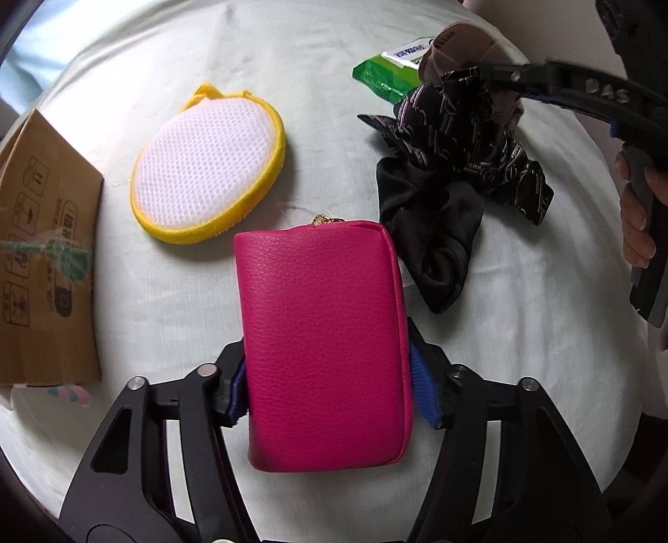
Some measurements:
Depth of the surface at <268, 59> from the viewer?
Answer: 17.4 centimetres
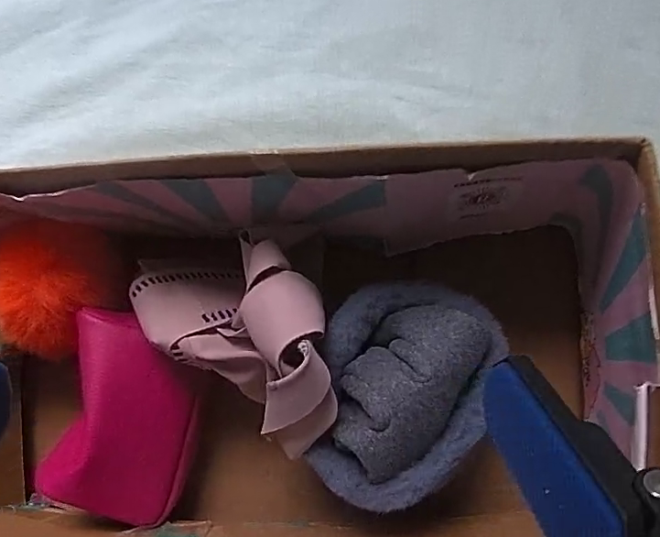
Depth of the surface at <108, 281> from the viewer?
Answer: 24.3 centimetres
